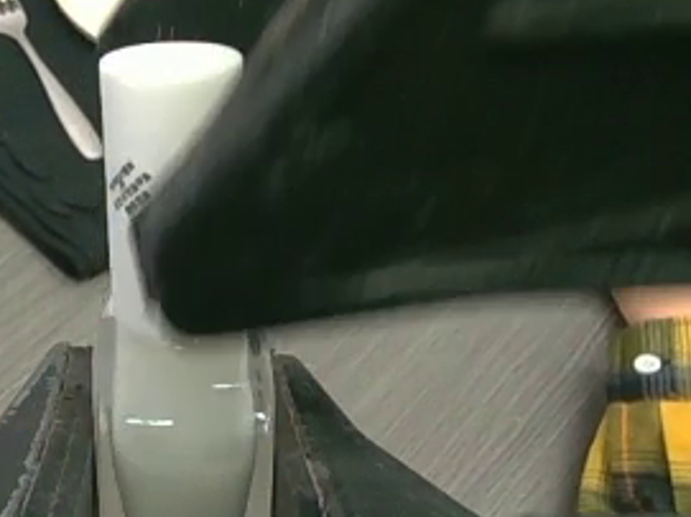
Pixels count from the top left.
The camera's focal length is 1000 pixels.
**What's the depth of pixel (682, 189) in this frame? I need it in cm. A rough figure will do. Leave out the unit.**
9

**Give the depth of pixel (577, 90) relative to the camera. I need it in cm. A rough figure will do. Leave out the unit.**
8

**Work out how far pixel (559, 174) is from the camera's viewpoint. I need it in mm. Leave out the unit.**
84

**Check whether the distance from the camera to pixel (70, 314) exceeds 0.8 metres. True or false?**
False

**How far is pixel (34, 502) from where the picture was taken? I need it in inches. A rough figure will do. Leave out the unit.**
4

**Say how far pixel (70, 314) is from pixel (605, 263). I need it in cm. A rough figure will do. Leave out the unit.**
47

